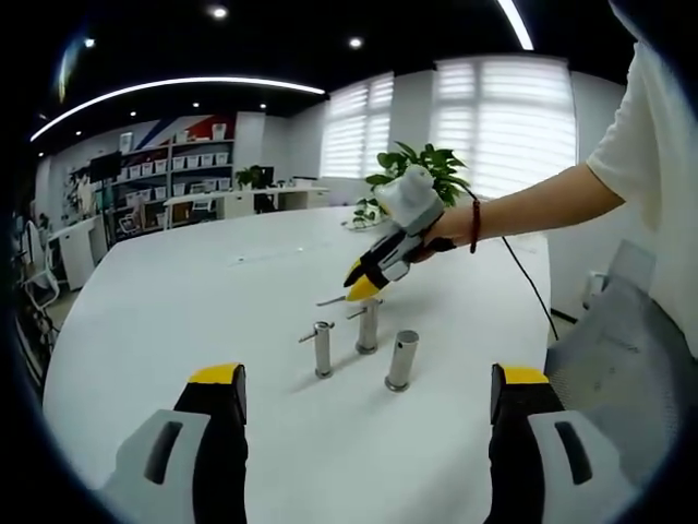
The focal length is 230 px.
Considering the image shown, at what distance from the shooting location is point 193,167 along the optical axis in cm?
341.0

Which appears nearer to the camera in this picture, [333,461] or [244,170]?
[333,461]

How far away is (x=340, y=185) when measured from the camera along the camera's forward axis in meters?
3.752

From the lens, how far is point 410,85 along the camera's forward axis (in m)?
2.367

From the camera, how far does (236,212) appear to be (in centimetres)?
249.6

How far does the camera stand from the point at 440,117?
2222 millimetres

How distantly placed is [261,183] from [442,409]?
3653mm

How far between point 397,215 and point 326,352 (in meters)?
0.175

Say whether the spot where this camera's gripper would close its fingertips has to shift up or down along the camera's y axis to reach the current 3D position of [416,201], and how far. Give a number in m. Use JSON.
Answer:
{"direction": "up", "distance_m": 0.135}

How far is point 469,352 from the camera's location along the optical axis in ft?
0.839

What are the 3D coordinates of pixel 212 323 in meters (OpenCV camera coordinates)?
(-0.209, 0.079, 0.260)

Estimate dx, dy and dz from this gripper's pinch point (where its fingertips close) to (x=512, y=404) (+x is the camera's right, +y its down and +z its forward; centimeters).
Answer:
(5.3, -0.6, -5.3)

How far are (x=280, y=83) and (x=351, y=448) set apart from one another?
447.3cm

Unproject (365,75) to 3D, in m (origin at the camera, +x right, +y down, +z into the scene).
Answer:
(0.026, -3.206, 2.910)

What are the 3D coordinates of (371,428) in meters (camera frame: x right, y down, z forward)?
(0.006, 0.136, 0.159)

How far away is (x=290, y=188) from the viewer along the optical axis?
3195 mm

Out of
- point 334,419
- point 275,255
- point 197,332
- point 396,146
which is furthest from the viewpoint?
point 396,146

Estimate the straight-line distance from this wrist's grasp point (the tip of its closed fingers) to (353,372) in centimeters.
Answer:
11.9

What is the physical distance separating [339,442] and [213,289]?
0.332m

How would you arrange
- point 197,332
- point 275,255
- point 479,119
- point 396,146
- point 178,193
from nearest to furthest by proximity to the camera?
point 197,332 < point 275,255 < point 479,119 < point 396,146 < point 178,193

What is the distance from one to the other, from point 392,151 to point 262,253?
9.374ft

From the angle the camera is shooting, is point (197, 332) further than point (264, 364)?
Yes

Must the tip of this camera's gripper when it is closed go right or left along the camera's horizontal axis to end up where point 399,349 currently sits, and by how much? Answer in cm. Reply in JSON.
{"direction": "right", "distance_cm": 2.7}

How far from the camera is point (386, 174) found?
90.8cm

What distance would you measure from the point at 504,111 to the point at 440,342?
258.6 centimetres

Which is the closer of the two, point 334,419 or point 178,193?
point 334,419

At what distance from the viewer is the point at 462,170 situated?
2206 mm
